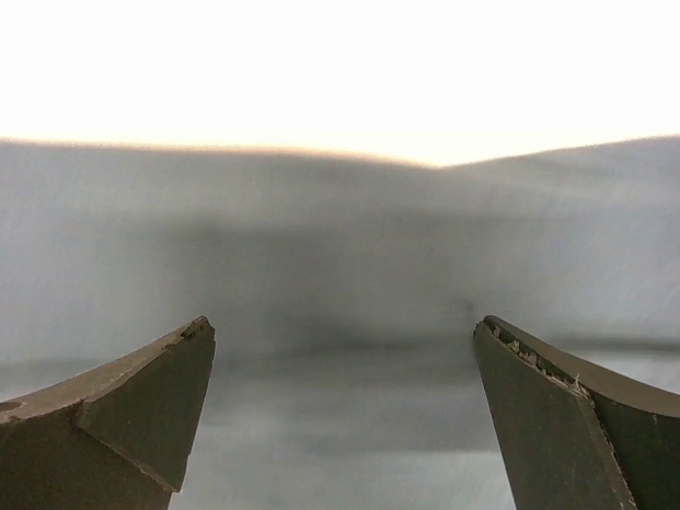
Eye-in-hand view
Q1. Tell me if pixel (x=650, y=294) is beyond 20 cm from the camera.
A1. No.

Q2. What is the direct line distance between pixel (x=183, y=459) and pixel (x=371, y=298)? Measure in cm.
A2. 8.2 cm.

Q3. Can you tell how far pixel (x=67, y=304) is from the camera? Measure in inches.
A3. 7.1 in.

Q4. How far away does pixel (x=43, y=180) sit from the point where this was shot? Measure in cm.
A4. 17.2 cm.

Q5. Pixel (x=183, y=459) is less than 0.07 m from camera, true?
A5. No.

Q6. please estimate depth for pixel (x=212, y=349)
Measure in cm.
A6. 14.7 cm.

